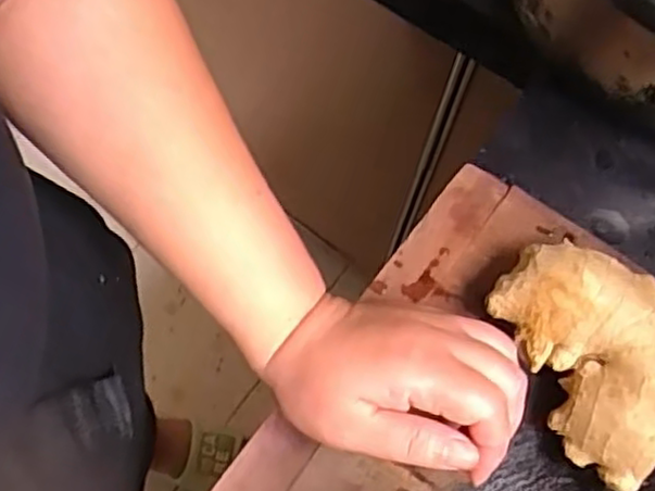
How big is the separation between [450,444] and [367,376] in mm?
44

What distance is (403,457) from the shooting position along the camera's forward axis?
12.59 inches

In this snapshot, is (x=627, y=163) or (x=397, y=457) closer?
(x=397, y=457)

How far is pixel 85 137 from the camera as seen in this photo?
12.52 inches

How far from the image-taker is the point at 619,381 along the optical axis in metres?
0.356

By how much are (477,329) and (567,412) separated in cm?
6.3

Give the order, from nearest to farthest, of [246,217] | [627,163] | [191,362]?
[246,217] → [627,163] → [191,362]

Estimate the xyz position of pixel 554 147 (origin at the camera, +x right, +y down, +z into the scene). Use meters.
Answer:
(0.156, -0.068, 0.541)

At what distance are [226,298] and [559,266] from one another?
15.8 cm

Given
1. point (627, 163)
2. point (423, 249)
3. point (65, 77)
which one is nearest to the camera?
point (65, 77)

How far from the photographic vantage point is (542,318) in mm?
367

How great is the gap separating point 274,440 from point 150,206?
13.0cm

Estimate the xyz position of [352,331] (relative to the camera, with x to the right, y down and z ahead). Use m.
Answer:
(0.011, 0.037, 0.335)

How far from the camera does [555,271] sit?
0.369 meters

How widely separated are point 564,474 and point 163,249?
219mm

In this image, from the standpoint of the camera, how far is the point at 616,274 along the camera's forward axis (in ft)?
1.215

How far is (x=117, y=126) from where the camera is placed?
1.026ft

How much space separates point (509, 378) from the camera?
1.098 feet

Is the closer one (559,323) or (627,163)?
(559,323)

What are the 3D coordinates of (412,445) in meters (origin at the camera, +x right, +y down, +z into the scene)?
(0.035, 0.082, 0.318)

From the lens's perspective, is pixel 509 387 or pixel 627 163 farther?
pixel 627 163

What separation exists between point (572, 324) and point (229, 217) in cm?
16.6

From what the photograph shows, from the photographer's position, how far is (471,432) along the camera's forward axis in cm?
32.1
